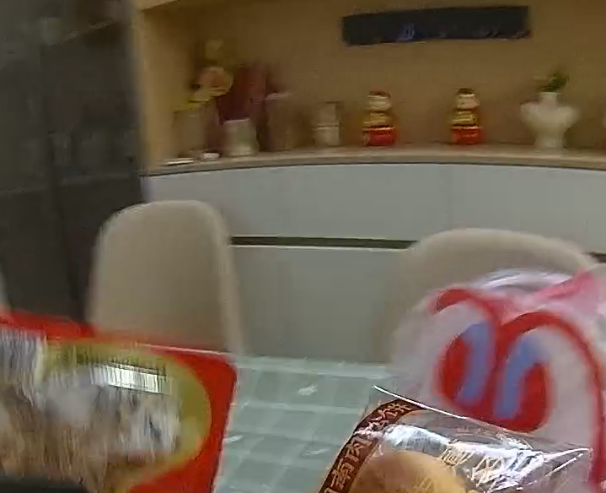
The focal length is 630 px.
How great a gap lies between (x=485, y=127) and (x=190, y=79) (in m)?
0.856

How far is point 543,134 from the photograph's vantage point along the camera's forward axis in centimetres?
140.6

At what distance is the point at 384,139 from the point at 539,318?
1.264 metres

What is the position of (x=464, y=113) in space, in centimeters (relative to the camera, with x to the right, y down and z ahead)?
(38.6, -33.8, 150.0)

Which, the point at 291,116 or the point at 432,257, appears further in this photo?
the point at 291,116

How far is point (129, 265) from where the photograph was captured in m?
1.537

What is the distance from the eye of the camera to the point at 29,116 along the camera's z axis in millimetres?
1895

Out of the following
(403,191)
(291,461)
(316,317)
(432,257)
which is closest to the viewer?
(291,461)

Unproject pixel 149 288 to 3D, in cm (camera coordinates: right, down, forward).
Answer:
(-37.7, 9.2, 152.0)

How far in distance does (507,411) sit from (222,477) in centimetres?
30.0

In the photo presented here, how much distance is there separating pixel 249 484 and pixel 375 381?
19.1 centimetres

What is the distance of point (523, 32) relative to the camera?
143.6 cm

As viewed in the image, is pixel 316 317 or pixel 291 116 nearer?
pixel 316 317

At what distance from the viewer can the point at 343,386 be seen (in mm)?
678

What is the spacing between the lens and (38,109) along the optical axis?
1.872 meters

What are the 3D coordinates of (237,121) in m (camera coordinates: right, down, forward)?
(-0.181, -0.344, 1.690)

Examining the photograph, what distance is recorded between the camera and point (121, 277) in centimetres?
153.7

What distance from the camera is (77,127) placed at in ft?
5.979

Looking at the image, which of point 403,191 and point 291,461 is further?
point 403,191

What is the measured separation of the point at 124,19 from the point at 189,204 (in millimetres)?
616

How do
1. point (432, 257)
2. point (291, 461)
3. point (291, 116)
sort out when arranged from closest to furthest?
point (291, 461), point (432, 257), point (291, 116)

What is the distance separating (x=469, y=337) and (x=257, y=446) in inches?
11.67

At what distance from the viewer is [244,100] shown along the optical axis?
1.749 meters
